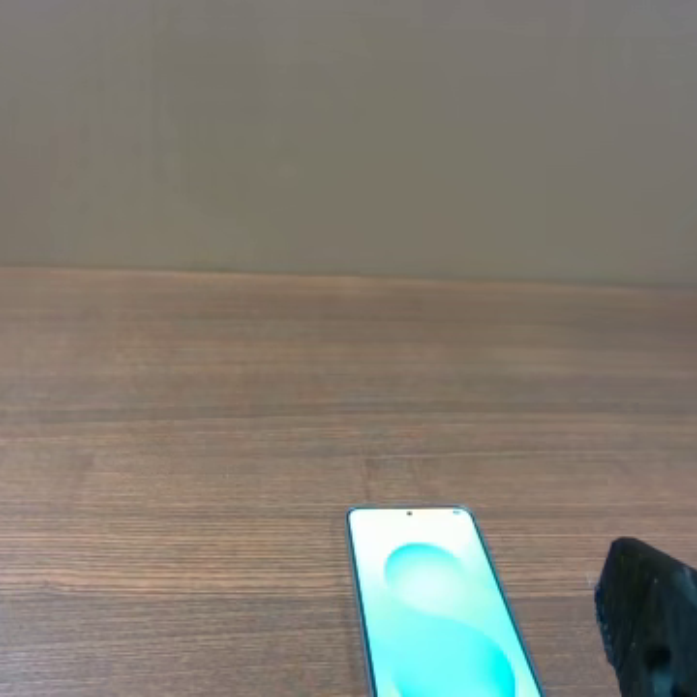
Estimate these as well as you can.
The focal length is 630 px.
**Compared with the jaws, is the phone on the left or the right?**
right

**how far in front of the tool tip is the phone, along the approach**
4.7 inches

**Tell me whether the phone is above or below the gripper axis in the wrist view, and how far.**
down by 6.3 inches

